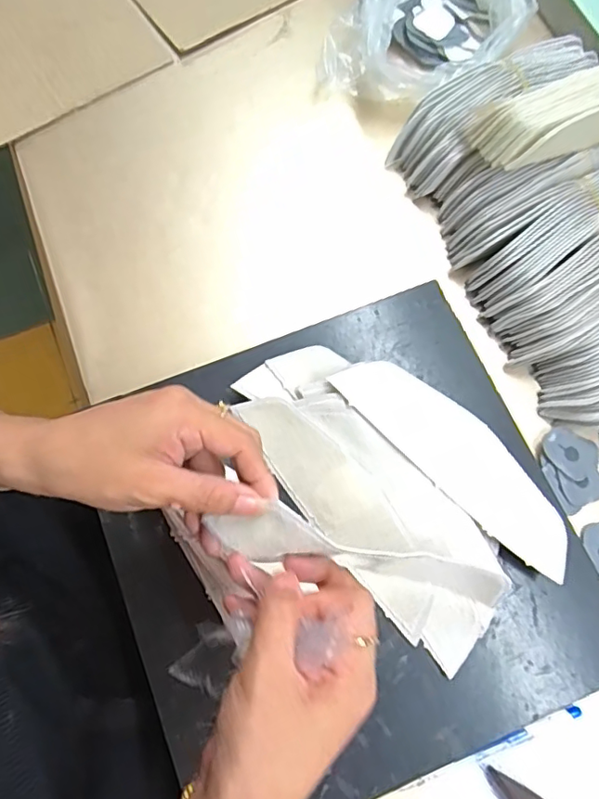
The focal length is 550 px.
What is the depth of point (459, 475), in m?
0.356
